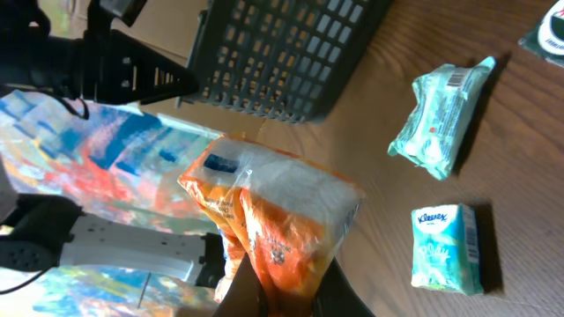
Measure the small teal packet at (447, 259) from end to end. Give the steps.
Actual size ≈ 7.2 cm
Opposite edges: (447, 205), (447, 291)
Size in pixels = 291 − 205 = 86 px
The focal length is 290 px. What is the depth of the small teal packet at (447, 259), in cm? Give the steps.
Distance from the camera = focal length × actual size ÷ size in pixels = 290 × 7.2 ÷ 86 = 24.3 cm
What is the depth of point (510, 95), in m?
0.26
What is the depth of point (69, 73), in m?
0.28
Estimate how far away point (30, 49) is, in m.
0.27
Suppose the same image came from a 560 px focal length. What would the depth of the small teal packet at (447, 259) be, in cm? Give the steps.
Distance from the camera = focal length × actual size ÷ size in pixels = 560 × 7.2 ÷ 86 = 46.9 cm
